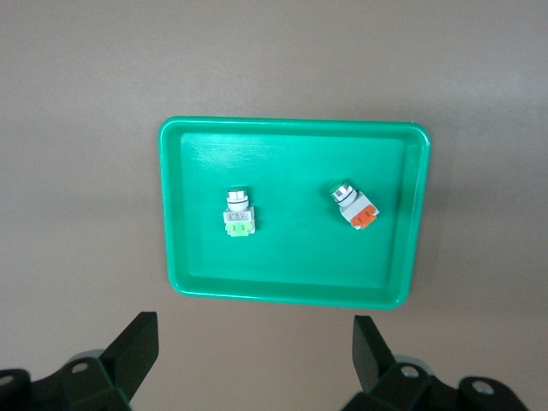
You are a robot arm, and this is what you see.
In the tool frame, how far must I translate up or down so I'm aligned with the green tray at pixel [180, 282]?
Down: 7.3 centimeters
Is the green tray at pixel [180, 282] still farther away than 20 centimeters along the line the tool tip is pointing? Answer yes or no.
Yes
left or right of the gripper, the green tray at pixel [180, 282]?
left
